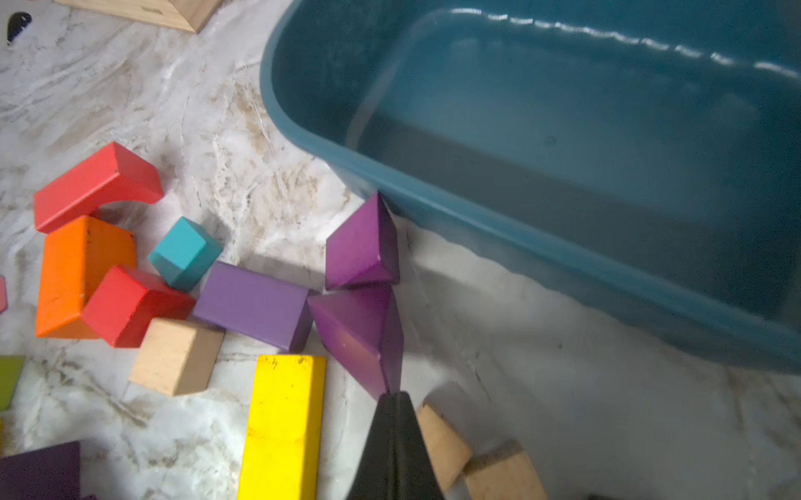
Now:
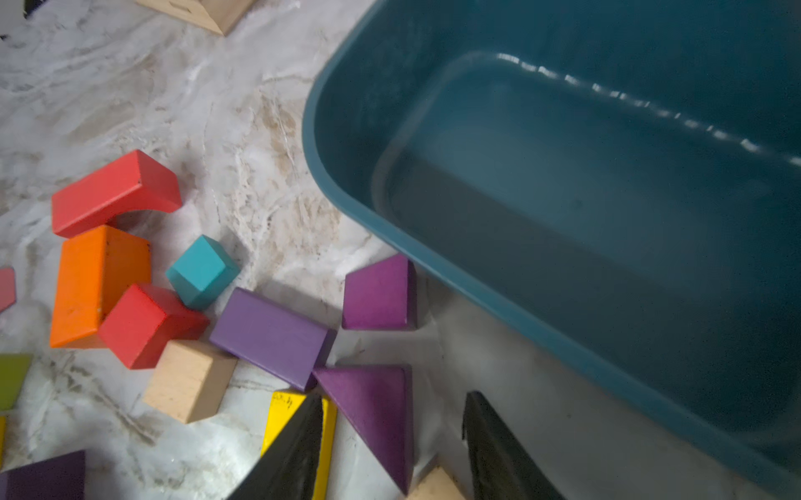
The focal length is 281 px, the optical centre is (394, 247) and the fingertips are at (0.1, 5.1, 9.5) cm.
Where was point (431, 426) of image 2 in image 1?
[419, 372]
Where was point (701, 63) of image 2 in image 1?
out of view
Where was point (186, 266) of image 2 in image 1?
[167, 247]
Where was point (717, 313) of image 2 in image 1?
[705, 225]
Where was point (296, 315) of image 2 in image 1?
[278, 281]
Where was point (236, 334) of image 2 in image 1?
[220, 305]
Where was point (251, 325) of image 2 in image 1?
[234, 295]
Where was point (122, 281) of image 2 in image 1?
[105, 268]
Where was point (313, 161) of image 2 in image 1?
[273, 108]
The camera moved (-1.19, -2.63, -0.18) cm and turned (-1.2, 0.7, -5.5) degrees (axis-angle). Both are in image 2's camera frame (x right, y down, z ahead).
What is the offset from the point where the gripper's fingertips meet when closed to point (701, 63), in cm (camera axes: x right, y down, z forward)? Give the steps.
In image 1: out of view, so can't triangulate
Estimated depth ~ 13.4 cm
Right of the camera ~ 14.7 cm
Down from the camera ~ -8.3 cm
From the fingertips = (right, down, depth) - fingertips = (14.7, -8.3, 13.4) - (0.1, 5.1, 9.5) = (14.6, -13.4, 3.9) cm
Between the fingers? no
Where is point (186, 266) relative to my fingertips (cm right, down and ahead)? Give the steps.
In image 1: (167, 247)
Lens distortion: small
Corrected for the turn = (167, 247) rotated by (1.2, -0.7, 5.5) degrees = (162, 219)
Shift in y = 219 - 266 = -47 px
Pixels from centre = 219 - 247 = -28 px
Depth = (focal length * move down - pixels from centre * move ahead) / shift = (281 * (-2.63) - (-28) * (-0.18)) / (-47) = (-739.03 - 5.04) / (-47) = -744.07 / (-47) = 15.8 cm
Right of the camera = (x - centre x) * depth / focal length = (186 - 394) * 15.8 / 281 = -11.7 cm
Down from the camera = (y - centre y) * depth / focal length = (266 - 247) * 15.8 / 281 = 1.1 cm
From the fingertips = (right, down, depth) - fingertips = (-11.7, 1.1, 15.8) - (0.1, 5.1, 9.5) = (-11.8, -4.0, 6.3) cm
Between the fingers? no
